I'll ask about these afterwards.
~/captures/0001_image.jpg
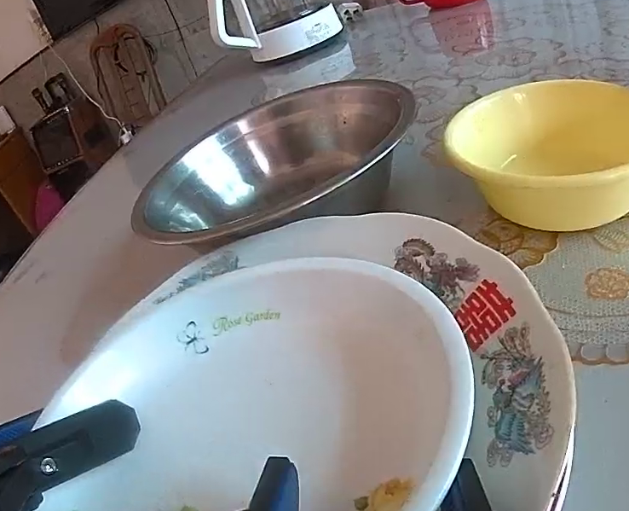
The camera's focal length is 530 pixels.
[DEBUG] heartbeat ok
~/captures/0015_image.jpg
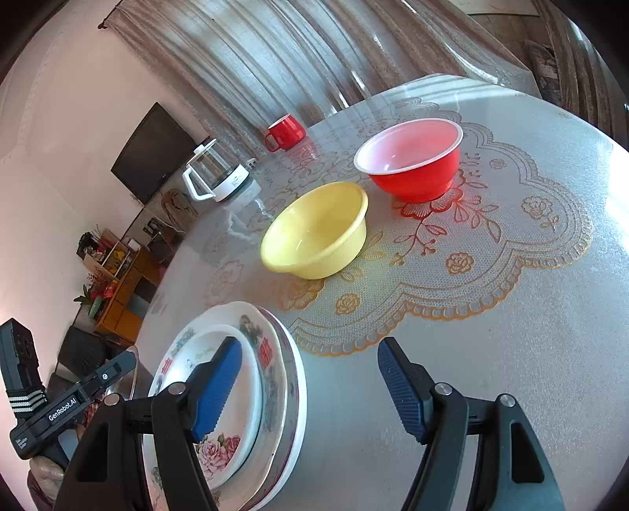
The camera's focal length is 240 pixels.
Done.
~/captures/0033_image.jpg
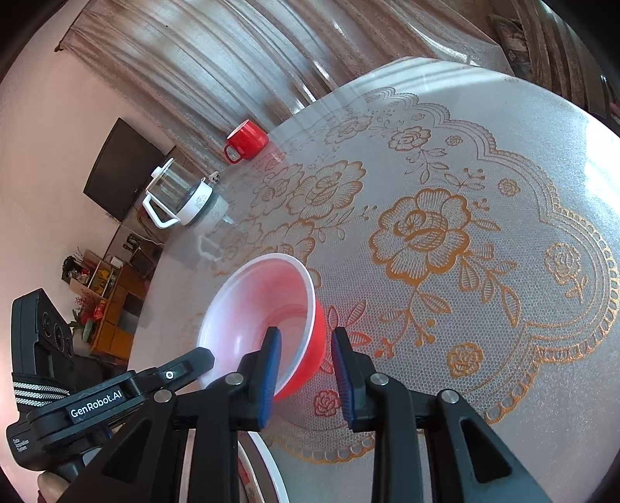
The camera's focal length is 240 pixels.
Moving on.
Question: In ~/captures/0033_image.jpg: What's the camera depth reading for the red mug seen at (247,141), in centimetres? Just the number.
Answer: 52.6

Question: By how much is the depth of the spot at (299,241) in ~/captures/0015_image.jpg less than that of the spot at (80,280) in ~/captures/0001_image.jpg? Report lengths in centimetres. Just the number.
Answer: 12.3

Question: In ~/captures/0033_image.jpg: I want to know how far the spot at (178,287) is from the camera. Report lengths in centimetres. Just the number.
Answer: 41.6

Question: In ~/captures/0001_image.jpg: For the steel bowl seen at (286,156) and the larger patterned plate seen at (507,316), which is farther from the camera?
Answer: steel bowl

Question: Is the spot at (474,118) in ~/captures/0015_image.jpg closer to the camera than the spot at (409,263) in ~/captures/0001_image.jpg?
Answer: No

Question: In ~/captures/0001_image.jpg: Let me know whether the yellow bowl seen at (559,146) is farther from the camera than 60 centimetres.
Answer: No

